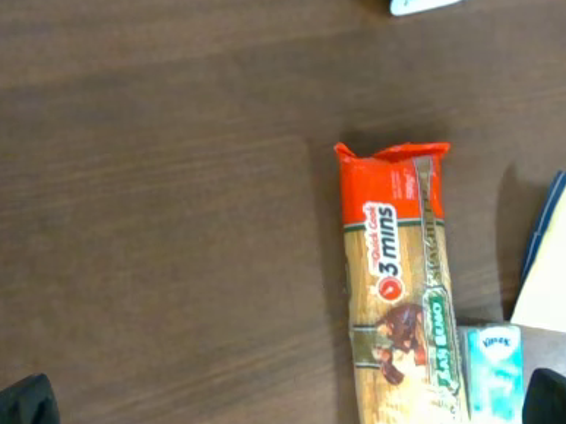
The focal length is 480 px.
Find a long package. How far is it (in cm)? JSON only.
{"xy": [404, 334], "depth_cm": 35.2}
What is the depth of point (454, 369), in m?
0.357
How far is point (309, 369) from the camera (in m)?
0.372
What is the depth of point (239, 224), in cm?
37.9
